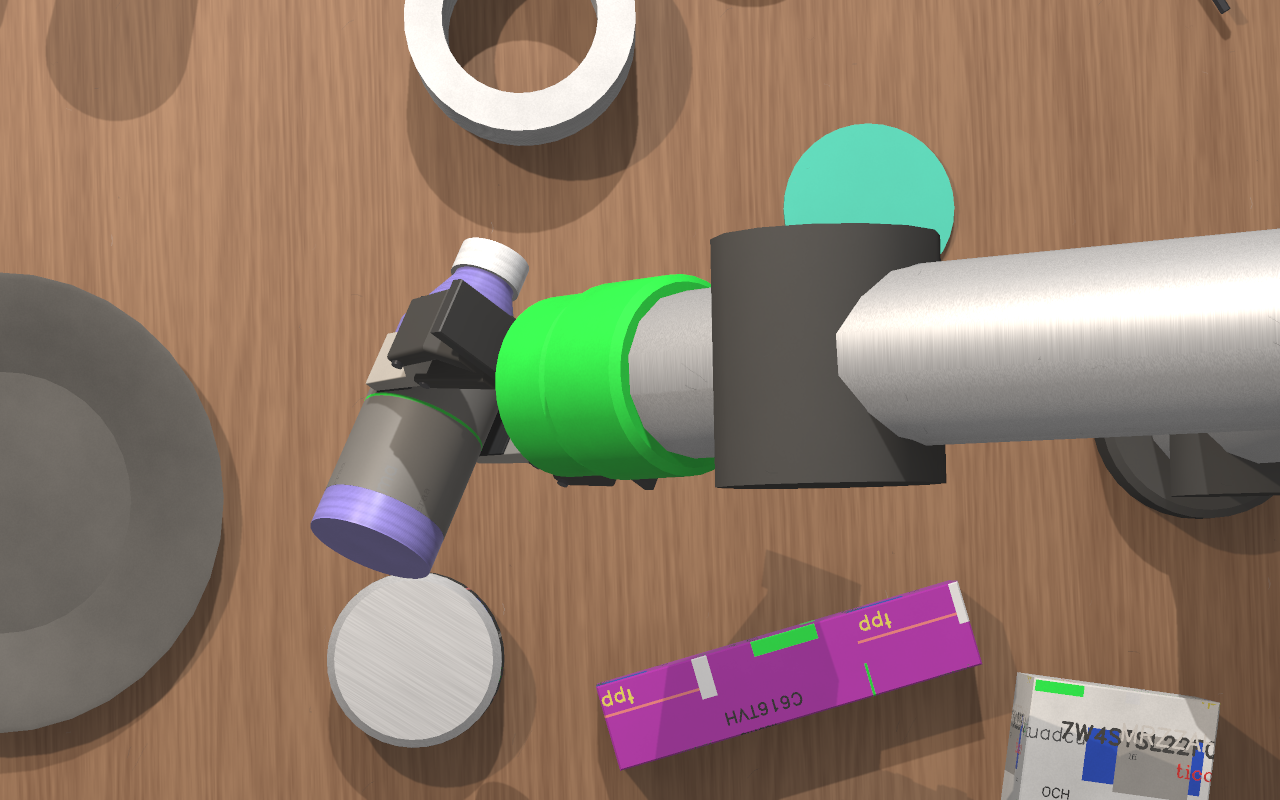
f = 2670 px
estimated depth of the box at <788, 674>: 1.3 m
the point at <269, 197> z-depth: 1.3 m
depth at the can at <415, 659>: 1.3 m
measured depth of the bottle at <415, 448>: 1.1 m
